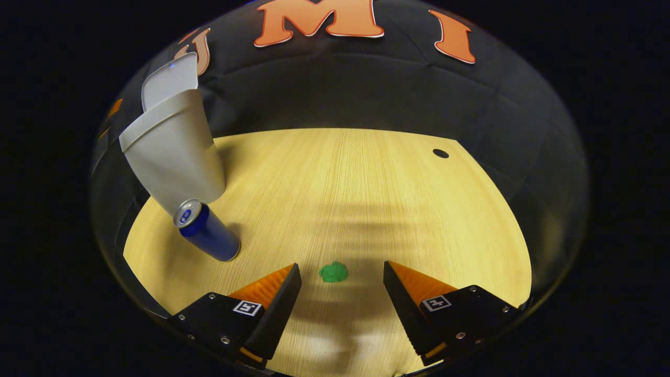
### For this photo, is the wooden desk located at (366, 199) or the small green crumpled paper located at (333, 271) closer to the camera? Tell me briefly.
The small green crumpled paper, I think.

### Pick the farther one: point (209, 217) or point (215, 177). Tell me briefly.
Looks like point (215, 177).

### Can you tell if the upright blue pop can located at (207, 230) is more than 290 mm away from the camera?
No

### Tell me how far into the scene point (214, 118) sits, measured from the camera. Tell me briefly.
Close to 434 mm.

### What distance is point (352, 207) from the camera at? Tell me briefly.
Point (352, 207) sits about 290 mm away.

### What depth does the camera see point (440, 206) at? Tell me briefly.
287 mm, roughly.

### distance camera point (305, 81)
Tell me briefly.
Its depth is about 396 mm.

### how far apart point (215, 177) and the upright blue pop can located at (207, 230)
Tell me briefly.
Straight line: 188 mm.

